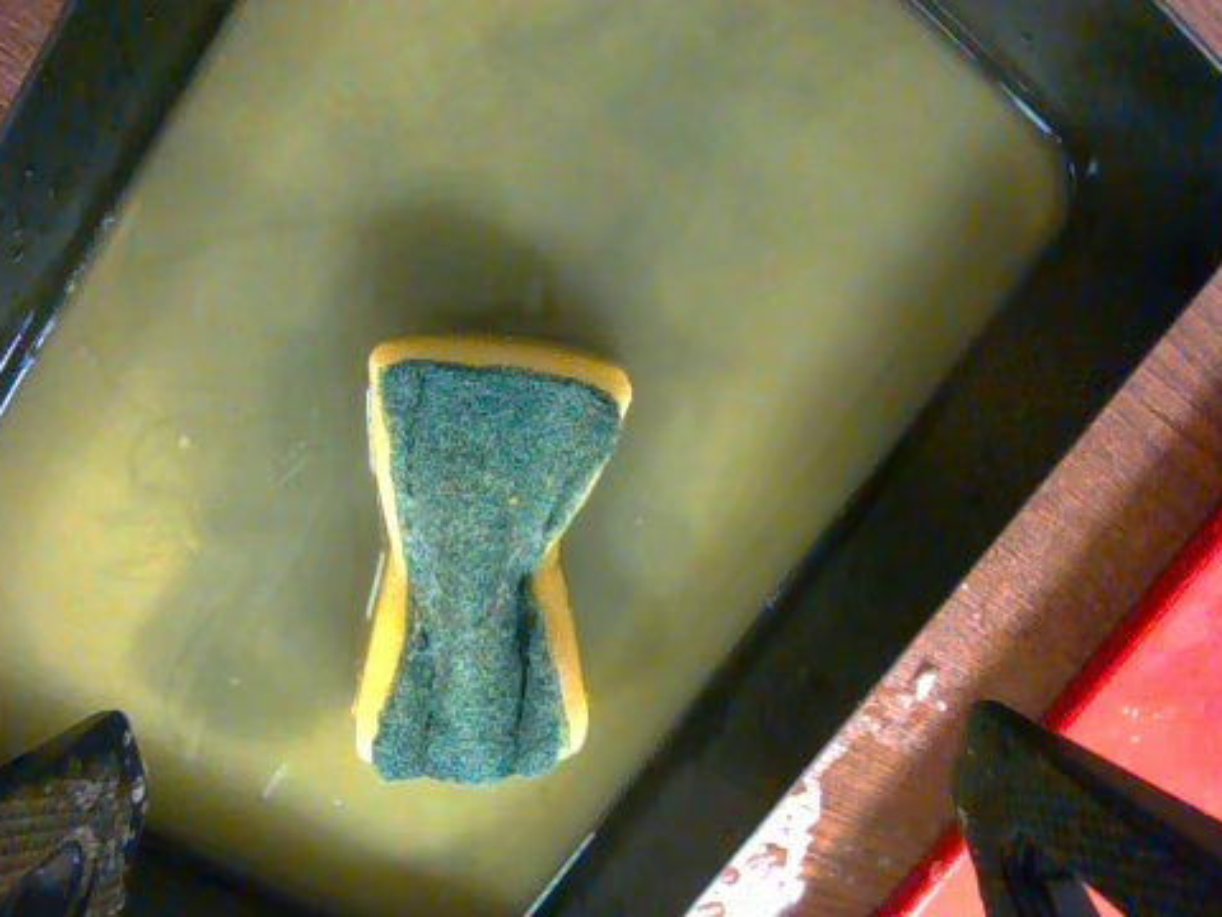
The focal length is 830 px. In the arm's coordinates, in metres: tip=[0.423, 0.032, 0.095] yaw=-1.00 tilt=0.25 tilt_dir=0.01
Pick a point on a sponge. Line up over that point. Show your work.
Sponge: at (492, 408)
Spot straight below the gripper: (501, 535)
Offset right in the picture: about -0.002 m
Offset up in the picture: about 0.026 m
Picture right, in the arm's axes = (cos(yaw), sin(yaw)) = (cos(-1.00), sin(-1.00)) = (0.540, -0.841)
Picture up, in the arm's axes = (-sin(yaw), cos(yaw)) = (0.841, 0.540)
Move = offset right * picture right + offset up * picture up = -0.002 * (0.540, -0.841) + 0.026 * (0.841, 0.540) = (0.021, 0.016) m
Goal = tip + move = (0.423, 0.032) + (0.021, 0.016) = (0.444, 0.048) m
Distance to move = sqrt(0.021^2 + 0.016^2) = 0.026 m
Lined up already (within 0.02 m)? 0.026 >= 0.02, so no
